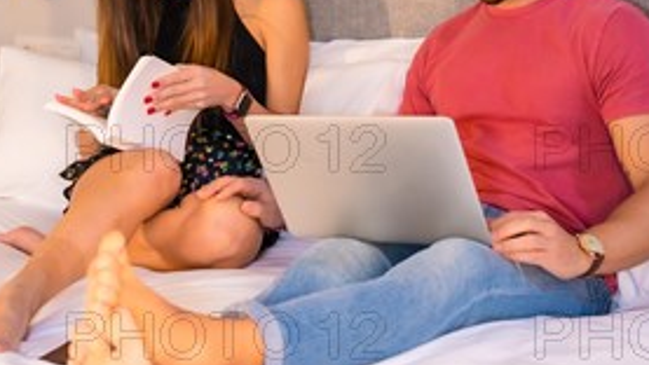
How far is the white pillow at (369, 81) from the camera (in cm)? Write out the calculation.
Edges: (301, 113), (420, 38)
Physical span ~ 27.5 cm
Span in the image = sqrt((420 - 301)**2 + (113 - 38)**2) = 141 px
Focal length ~ 1520 px
Depth = focal length * physical span / span in the image = 1520 * 27.5 / 141 = 296.5 cm
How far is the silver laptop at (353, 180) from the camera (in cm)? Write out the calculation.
Edges: (264, 177), (472, 177)
Physical span ~ 30.4 cm
Span in the image = 472 - 264 = 208 px
Depth = focal length * physical span / span in the image = 1520 * 30.4 / 208 = 222.2 cm
